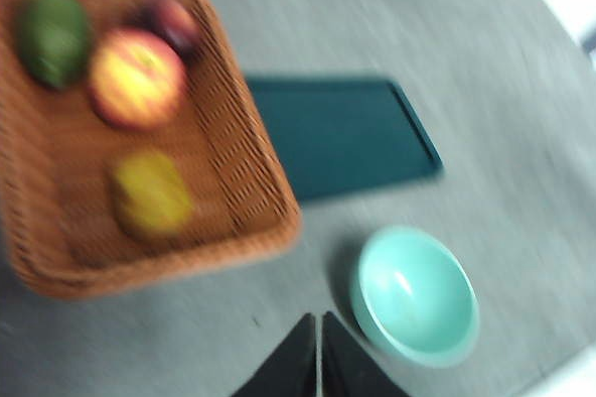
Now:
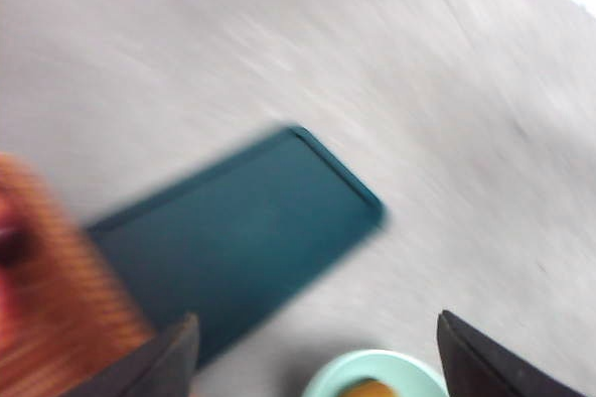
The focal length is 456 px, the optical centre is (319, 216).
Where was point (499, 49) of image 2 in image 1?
[551, 101]
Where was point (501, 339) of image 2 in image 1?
[499, 285]
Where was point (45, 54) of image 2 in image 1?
out of view
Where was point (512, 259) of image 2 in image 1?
[521, 240]
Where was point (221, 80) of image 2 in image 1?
[347, 28]
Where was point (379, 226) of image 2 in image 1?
[433, 175]
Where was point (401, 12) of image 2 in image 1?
[487, 43]
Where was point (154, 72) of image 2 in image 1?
[300, 0]
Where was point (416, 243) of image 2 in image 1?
[456, 198]
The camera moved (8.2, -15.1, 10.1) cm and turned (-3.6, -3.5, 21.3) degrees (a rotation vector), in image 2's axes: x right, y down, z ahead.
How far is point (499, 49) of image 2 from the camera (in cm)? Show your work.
In image 1: (551, 101)
Lens distortion: small
Corrected for the turn = (551, 101) rotated by (3.6, 3.5, -21.3) degrees = (526, -20)
Parallax in y = -20 - 49 = -69 px
Pixels from centre = -20 - 216 = -236 px
Depth = (focal length × move down - pixels from centre × move ahead) / parallax = (456 × (-15.1) - (-236) × 10.1) / (-69) = (-6885.6 - (-2383.6)) / (-69) = -4502 / (-69) = 65.2 cm
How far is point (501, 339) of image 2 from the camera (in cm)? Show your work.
In image 1: (499, 285)
Lens distortion: small
Corrected for the turn = (499, 285) rotated by (3.6, 3.5, -21.3) degrees = (539, 181)
Parallax in y = 181 - 339 = -158 px
Pixels from centre = 181 - 216 = -35 px
Depth = (focal length × move down - pixels from centre × move ahead) / parallax = (456 × (-15.1) - (-35) × 10.1) / (-158) = (-6885.6 - (-353.5)) / (-158) = -6532.1 / (-158) = 41.3 cm
